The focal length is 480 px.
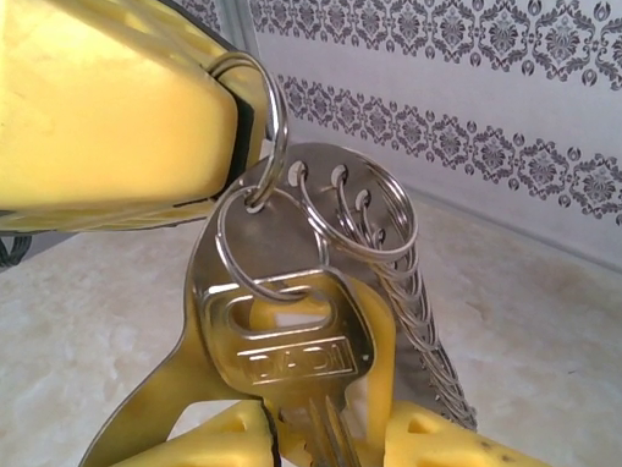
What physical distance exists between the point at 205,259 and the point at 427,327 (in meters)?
0.044

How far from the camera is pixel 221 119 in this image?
0.071 metres

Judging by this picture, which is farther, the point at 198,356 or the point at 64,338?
the point at 64,338

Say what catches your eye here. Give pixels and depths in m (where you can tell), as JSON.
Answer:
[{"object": "silver key", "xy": [292, 341], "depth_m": 0.080}, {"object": "keyring", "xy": [199, 346]}]

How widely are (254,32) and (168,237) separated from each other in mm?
369

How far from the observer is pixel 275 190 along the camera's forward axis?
0.252ft

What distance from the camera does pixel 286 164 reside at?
0.254ft

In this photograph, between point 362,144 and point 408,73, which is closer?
point 408,73

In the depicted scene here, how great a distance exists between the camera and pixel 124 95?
70mm

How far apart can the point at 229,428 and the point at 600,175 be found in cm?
49.2

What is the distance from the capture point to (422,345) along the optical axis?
0.093 metres

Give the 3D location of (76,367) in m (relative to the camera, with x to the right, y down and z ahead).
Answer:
(-0.237, 0.135, 0.486)

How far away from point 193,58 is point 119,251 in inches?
24.03

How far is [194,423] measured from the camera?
1.331 feet

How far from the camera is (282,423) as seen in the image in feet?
0.273

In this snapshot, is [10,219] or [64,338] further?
[64,338]

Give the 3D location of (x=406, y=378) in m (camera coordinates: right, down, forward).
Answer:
(0.019, 0.029, 0.095)

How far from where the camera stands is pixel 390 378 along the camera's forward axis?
8.1 centimetres
